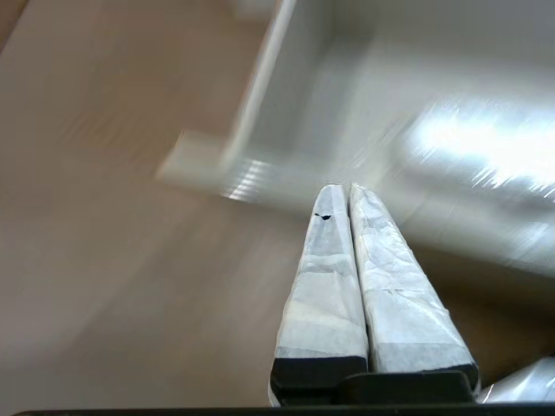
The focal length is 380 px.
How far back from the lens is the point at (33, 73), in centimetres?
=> Somewhere near 134.2 cm.
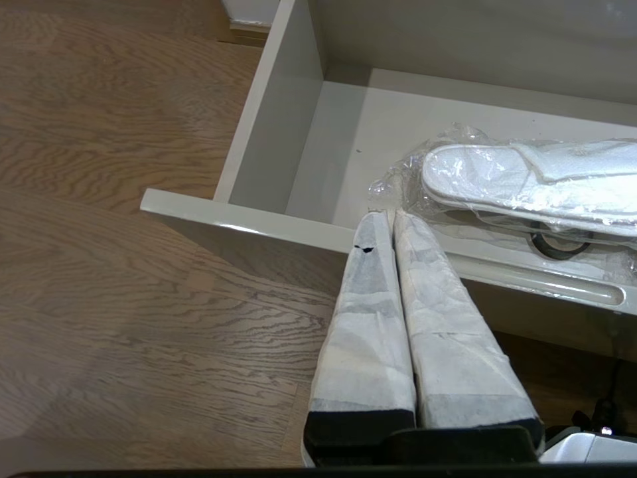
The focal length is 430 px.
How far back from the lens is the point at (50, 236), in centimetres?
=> Somewhere near 109.1 cm.
